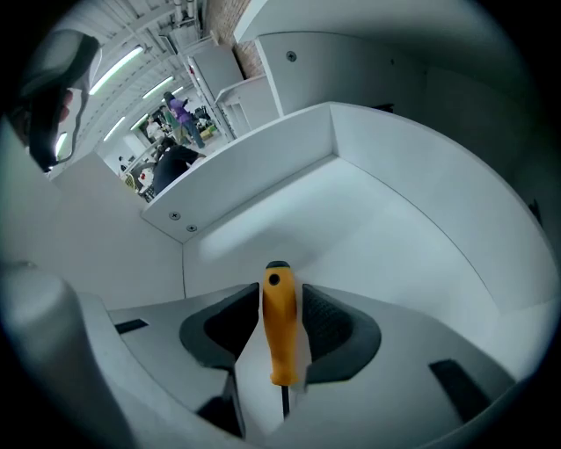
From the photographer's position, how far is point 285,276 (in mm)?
96

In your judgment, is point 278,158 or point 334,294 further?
point 278,158

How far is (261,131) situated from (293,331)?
19.8cm

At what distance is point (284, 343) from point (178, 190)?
188 mm

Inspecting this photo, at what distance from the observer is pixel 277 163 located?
0.17m

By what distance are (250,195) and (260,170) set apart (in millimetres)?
38

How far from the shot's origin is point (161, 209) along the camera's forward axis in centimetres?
13.2

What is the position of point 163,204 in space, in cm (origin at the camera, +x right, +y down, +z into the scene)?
(-14.2, -2.4, 12.9)

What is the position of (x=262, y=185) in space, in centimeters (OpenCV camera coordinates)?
(-2.5, -5.4, 17.9)

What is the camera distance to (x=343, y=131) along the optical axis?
154 millimetres

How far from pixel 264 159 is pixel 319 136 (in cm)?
8.8

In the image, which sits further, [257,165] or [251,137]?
[257,165]

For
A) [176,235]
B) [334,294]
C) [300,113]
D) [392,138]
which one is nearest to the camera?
[334,294]

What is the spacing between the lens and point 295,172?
0.606 ft

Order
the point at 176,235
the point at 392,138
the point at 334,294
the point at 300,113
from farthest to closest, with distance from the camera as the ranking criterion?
the point at 176,235
the point at 300,113
the point at 392,138
the point at 334,294

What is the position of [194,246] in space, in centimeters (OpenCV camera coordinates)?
(-12.2, 3.2, 17.0)

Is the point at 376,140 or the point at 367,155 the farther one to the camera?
the point at 367,155

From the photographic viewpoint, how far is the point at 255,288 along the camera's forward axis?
0.09m

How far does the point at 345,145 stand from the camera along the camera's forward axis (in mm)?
165

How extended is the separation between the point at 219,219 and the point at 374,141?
0.23m

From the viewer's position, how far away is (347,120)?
0.14 metres

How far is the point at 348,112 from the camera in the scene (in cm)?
12.5

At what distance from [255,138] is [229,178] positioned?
0.187 ft
